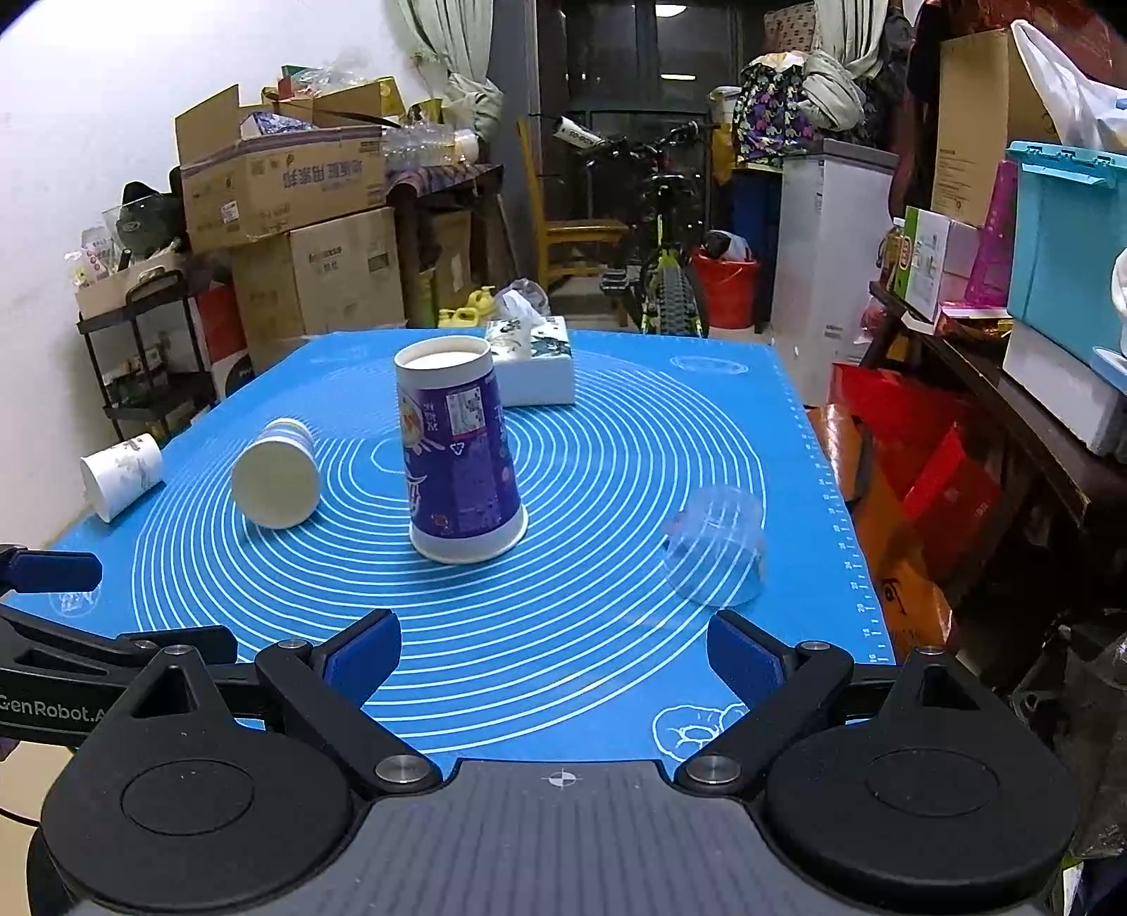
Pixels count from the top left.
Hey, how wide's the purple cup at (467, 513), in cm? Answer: 6.1 centimeters.
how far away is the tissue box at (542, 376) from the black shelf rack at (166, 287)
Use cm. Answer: 105.0 centimeters.
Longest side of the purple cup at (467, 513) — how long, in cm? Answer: 13.7 centimeters.
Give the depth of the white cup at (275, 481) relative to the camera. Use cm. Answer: 32.8 centimeters.
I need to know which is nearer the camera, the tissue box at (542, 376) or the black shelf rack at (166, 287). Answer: The tissue box.
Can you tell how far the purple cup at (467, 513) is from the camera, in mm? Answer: 304 millimeters.
